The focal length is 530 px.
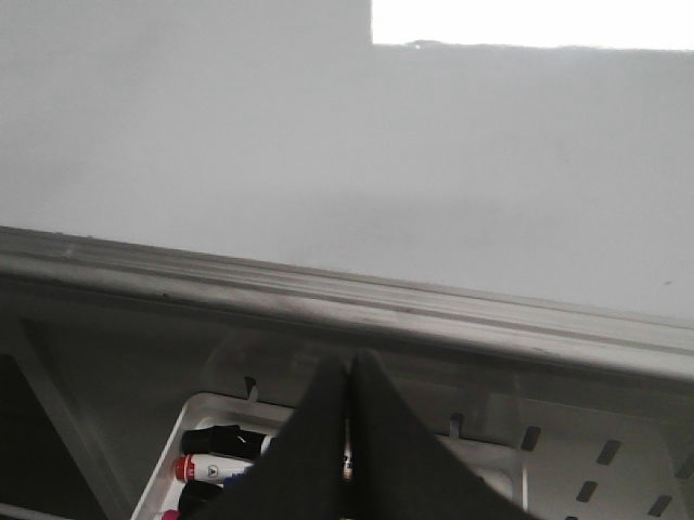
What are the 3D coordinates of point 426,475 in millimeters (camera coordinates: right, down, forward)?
(10, 30, 70)

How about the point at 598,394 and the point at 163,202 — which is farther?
the point at 163,202

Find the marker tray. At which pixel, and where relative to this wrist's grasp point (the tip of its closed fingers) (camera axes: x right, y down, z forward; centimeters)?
[217,417], offset (-8.2, 7.1, 20.7)

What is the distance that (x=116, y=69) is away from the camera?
226mm

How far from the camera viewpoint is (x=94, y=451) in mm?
412

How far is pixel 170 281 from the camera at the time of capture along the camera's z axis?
20.2 centimetres

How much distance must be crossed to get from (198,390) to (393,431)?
0.278m

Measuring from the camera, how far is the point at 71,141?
0.747ft

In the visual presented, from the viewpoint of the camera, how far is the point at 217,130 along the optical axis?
0.716 feet

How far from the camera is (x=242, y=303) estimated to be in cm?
19.5

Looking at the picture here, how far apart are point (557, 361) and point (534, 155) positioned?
0.248ft

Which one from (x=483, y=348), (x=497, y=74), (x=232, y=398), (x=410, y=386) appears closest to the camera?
(x=483, y=348)

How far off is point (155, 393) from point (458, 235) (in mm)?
239

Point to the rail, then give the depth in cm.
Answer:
[348, 304], 19.0 cm

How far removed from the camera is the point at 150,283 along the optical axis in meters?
0.203

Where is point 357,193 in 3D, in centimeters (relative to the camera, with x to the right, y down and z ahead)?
(0.2, -2.2, 20.9)

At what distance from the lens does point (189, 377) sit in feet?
1.061

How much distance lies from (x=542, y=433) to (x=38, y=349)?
0.959ft

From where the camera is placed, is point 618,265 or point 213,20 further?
point 213,20
